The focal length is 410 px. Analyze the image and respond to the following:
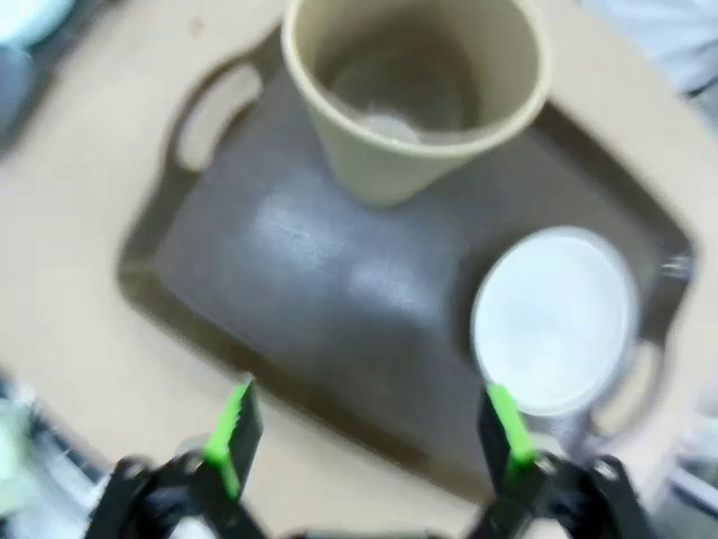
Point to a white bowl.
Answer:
(554,321)

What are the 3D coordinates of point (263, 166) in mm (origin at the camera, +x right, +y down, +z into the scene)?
(-68, -77, 272)

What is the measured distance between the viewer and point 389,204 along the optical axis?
27.0 cm

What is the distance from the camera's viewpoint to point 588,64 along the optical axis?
0.937 ft

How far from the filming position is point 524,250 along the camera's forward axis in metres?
0.239

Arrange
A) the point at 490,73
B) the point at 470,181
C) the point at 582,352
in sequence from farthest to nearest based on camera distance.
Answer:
the point at 470,181 > the point at 582,352 > the point at 490,73

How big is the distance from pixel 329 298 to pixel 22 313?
276mm

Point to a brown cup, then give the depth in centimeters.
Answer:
(413, 90), 27.5 centimeters

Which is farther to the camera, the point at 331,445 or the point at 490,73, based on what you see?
the point at 331,445

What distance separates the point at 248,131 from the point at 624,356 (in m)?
0.350

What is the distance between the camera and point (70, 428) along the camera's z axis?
0.907 feet

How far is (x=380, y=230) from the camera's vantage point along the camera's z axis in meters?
0.278

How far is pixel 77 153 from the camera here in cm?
26.7

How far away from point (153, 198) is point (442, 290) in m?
0.210

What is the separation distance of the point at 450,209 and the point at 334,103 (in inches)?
4.38

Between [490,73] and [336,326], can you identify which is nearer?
[490,73]

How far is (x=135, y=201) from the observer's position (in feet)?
0.893

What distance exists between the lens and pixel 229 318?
275 mm

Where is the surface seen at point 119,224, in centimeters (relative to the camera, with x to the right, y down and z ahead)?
(-18.4, -4.1, 27.2)
